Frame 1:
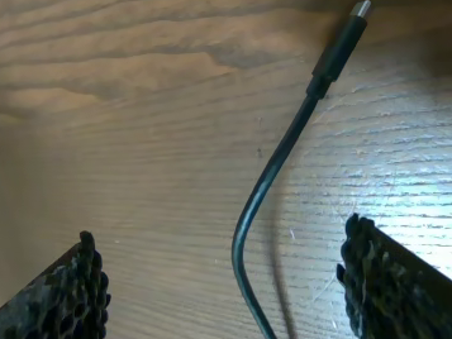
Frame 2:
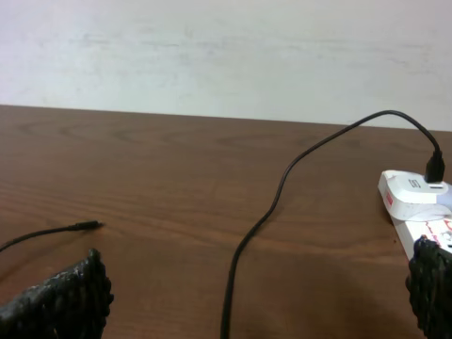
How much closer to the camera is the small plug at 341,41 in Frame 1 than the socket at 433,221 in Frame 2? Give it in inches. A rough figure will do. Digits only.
7
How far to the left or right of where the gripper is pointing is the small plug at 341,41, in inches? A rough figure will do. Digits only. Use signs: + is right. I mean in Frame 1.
+2
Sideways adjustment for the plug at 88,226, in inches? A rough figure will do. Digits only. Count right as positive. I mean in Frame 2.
-7
